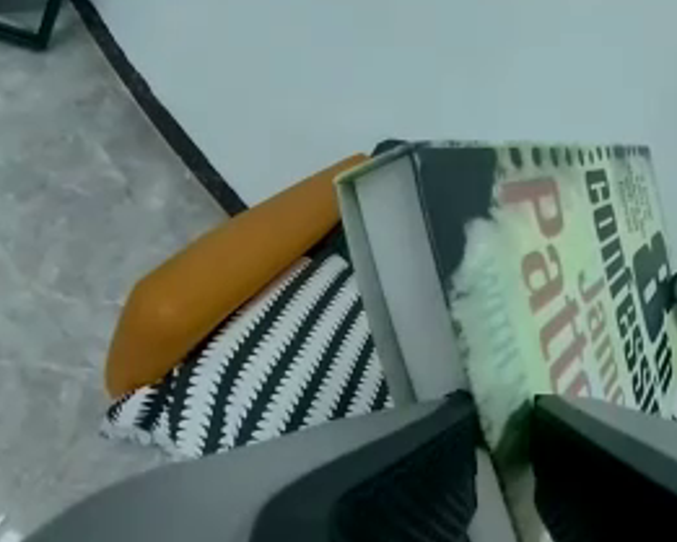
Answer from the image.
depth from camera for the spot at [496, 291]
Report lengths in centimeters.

The depth is 10.7 centimeters.

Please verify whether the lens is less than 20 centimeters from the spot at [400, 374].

Yes

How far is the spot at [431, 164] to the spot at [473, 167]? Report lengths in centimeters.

I get 1.5 centimeters.

